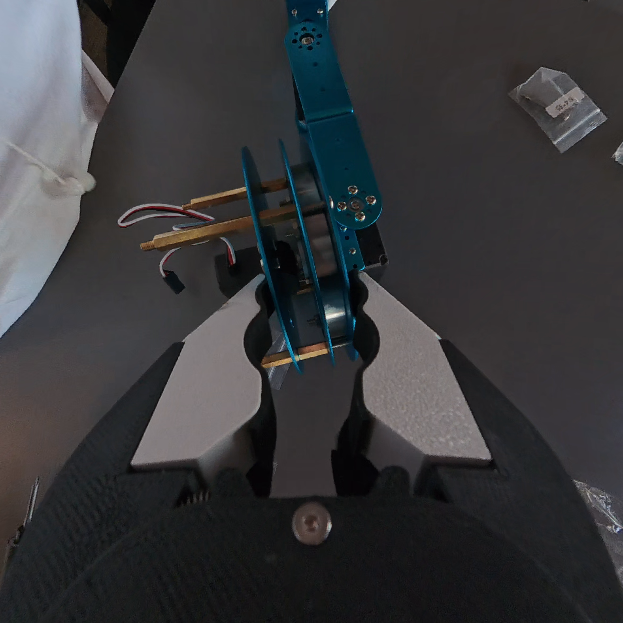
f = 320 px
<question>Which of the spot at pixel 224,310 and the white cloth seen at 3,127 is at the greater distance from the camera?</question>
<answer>the white cloth seen at 3,127</answer>
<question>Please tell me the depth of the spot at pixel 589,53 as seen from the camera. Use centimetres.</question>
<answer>23.8 centimetres</answer>
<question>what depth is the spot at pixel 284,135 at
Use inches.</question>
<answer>9.4 inches</answer>
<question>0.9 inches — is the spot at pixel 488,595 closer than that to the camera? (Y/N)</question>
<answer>N</answer>
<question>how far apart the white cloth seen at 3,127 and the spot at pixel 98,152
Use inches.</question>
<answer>2.5 inches</answer>
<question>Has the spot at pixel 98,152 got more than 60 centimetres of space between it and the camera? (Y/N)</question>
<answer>N</answer>
